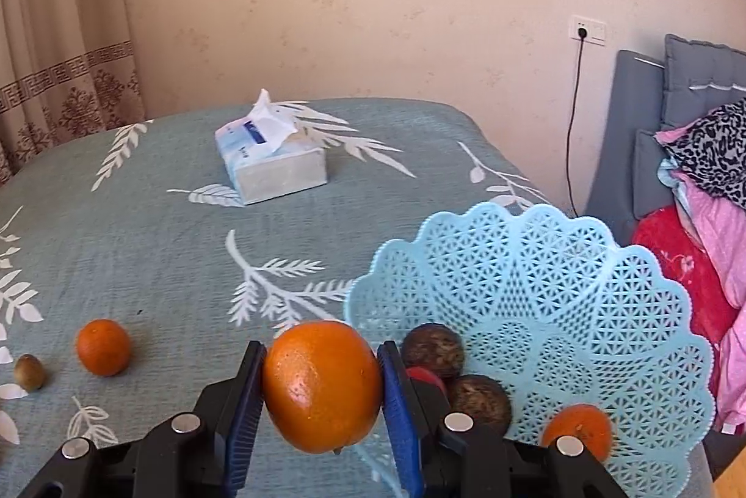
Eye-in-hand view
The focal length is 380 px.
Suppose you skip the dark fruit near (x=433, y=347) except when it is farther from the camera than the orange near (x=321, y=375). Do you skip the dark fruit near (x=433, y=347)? No.
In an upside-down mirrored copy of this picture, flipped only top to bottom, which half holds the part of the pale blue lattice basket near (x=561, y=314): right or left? Right.
